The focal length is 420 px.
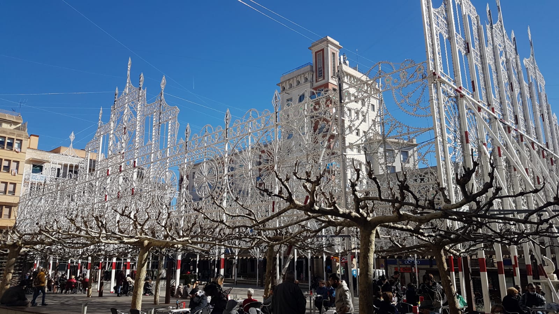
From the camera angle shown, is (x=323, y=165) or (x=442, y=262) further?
(x=323, y=165)

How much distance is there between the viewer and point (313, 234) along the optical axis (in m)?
9.85

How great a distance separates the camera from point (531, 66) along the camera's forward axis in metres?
30.2

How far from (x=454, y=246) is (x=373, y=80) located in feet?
19.5

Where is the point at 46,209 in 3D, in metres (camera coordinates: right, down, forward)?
(-18.34, 4.16, 33.28)

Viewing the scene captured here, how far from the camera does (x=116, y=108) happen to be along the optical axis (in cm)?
2834

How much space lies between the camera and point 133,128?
26.1 meters

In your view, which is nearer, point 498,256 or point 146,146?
point 498,256

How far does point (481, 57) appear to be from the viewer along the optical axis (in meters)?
21.9

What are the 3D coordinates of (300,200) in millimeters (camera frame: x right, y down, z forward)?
(970, 1964, 19109)

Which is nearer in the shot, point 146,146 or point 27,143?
point 146,146

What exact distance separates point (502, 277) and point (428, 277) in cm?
250

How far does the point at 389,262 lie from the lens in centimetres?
3741

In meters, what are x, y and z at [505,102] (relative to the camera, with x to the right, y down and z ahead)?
(11.58, -2.80, 21.66)

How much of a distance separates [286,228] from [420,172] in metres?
5.57

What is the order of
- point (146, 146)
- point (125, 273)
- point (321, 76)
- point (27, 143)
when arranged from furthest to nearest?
point (321, 76)
point (27, 143)
point (125, 273)
point (146, 146)

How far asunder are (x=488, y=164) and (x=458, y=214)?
9824 mm

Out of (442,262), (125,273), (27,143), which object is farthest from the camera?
(27,143)

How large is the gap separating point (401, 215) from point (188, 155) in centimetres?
1584

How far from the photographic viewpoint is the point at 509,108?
934 inches

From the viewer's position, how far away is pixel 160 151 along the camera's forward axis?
23000mm

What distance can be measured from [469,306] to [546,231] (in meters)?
5.15

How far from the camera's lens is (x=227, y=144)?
1956 cm
